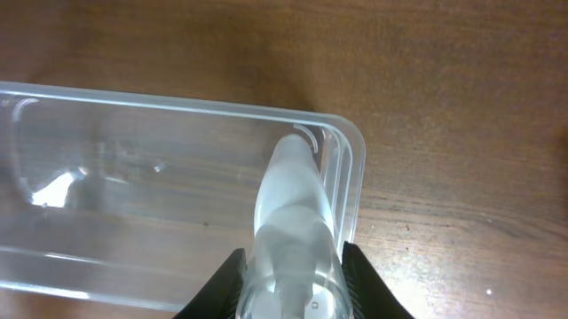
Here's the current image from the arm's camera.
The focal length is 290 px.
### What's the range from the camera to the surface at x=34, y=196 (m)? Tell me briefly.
Close to 0.286 m.

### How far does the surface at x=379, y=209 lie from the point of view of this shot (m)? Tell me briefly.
The surface at x=379, y=209 sits about 0.263 m away.

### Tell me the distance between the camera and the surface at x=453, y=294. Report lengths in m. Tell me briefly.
I'd say 0.277 m.

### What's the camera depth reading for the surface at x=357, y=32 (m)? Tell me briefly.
It's about 0.231 m away.

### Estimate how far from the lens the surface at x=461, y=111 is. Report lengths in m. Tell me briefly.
The depth is 0.239 m.

